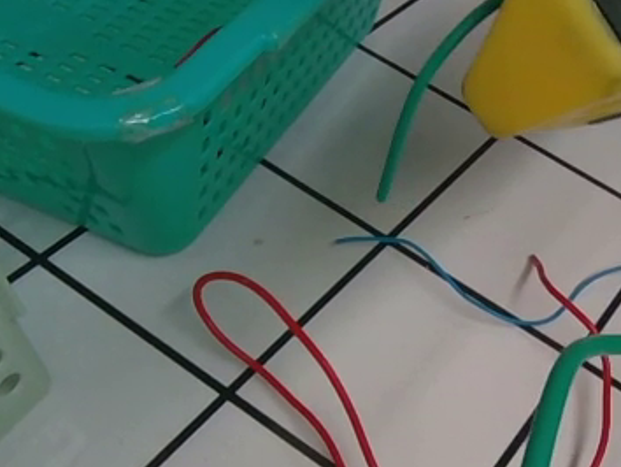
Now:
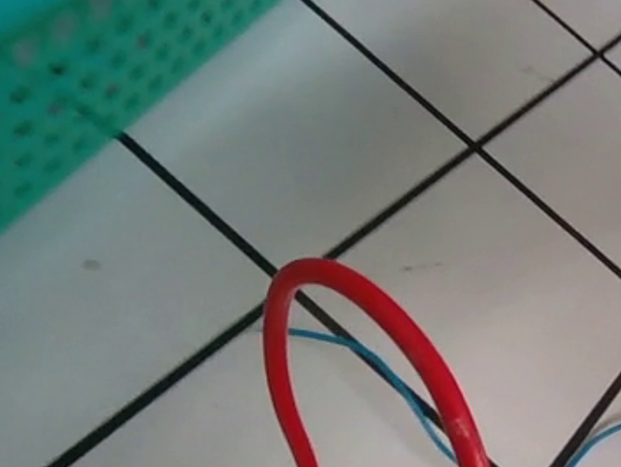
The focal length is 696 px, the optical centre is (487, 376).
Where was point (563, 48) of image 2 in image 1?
hidden
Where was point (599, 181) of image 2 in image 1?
[602, 138]
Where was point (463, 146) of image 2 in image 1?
hidden
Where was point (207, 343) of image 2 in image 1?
[339, 280]
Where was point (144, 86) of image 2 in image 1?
[275, 121]
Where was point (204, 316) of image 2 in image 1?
[334, 264]
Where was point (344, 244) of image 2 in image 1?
[419, 207]
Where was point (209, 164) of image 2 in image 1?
[321, 169]
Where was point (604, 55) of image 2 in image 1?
hidden
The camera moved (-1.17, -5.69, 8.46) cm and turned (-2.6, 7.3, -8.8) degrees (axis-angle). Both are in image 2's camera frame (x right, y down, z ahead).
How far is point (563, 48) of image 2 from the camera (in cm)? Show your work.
Match in image 1: hidden, so can't triangulate
Depth ~ 31.7 cm
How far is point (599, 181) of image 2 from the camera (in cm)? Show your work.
Match in image 1: (602, 138)
Lens distortion: small
Without the rotation = (602, 138) rotated by (2.6, -7.3, 8.8) degrees = (551, 120)
Parallax in y = 120 - 181 = -61 px
Pixels from centre = 120 - 376 = -256 px
Depth = (focal length * move down - pixels from centre * move ahead) / parallax = (696 * (-5.69) - (-256) * 8.46) / (-61) = (-3960.24 - (-2165.76)) / (-61) = -1794.48 / (-61) = 29.4 cm
